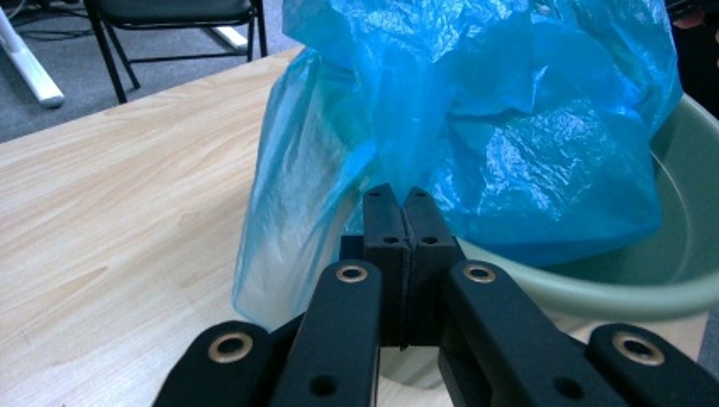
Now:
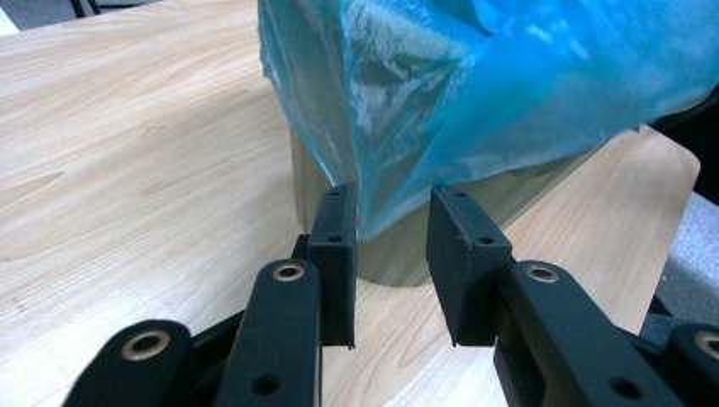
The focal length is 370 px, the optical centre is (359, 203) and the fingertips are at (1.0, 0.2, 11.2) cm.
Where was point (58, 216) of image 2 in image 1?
[104, 313]
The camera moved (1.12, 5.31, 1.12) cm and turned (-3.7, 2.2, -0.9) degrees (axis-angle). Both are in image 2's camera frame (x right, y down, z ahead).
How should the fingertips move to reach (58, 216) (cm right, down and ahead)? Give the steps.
In image 1: (104, 313)
Lens distortion: small
Without the rotation = (104, 313) rotated by (3.7, -2.2, 0.9) degrees = (85, 286)
Disparity in y = 286 − 216 = 70 px
Pixels from centre = 286 − 203 = 83 px
Depth = (focal length × move down − pixels from centre × move ahead) ÷ disparity = (370 × 5.31 − 83 × 1.12) ÷ 70 = (1964.7 − 92.96) ÷ 70 = 1871.74 ÷ 70 = 26.7 cm
Right of the camera ≈ -22.0 cm
Down from the camera ≈ 0.9 cm
Offset = (right, down, depth) − fingertips = (-22.0, 0.9, 26.7) − (1.0, 0.2, 11.2) = (-23.0, 0.7, 15.5) cm
Would closing now pinch that exact spot? no
